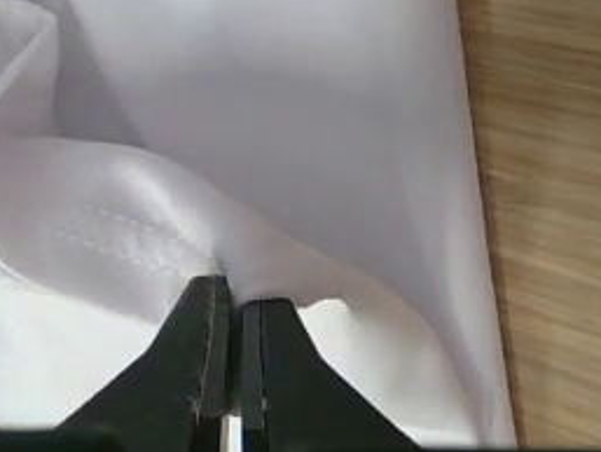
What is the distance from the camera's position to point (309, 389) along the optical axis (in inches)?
3.68

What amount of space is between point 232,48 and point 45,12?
4.6cm

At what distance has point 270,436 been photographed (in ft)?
0.268

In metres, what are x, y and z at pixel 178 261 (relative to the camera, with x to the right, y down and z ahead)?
(-0.021, 0.006, 0.160)

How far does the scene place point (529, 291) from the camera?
0.587ft

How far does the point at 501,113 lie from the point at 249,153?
0.054 meters

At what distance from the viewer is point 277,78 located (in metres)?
0.174

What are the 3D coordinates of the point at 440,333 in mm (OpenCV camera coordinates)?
(28, 22, 190)

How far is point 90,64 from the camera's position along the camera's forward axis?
197 millimetres

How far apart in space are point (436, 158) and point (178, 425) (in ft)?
0.315

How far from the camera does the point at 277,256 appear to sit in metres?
0.148

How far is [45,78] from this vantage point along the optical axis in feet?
0.635

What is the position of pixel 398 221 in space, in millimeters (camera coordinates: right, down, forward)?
(19, -1, 179)

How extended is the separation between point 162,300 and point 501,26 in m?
0.075

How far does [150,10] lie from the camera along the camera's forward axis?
0.182m

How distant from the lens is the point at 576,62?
0.483 ft
